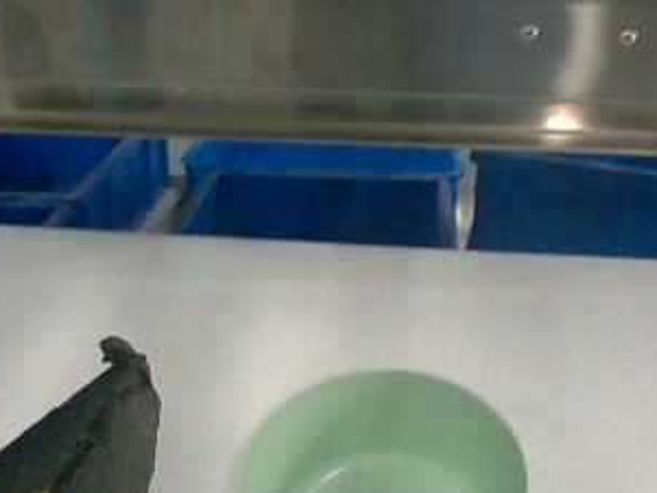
Can you tell how far the spot at pixel (546, 201) is from the camera in cm? No need to be exact. -> 81 cm or so.
Estimate the camera's range to the spot at pixel (599, 319). Answer in cm. No need to be exact. -> About 52 cm.
Work out how far the spot at pixel (186, 374) is from the camera's viewpoint. Answer in cm. No need to be exact. -> Maybe 49 cm.
Who's closer to the camera, the spot at pixel (455, 304) or the spot at pixel (376, 378)? -> Closer: the spot at pixel (376, 378)
From this vantage point, how far off is the spot at pixel (166, 424) in cm? No need to be exact. -> Its depth is about 46 cm.
Estimate depth: the spot at pixel (400, 376). Answer in cm. No need to be exact. -> 41 cm or so.
Distance between the spot at pixel (599, 319) and the spot at pixel (400, 376) please
Answer in cm. No need to be exact. -> Around 17 cm.
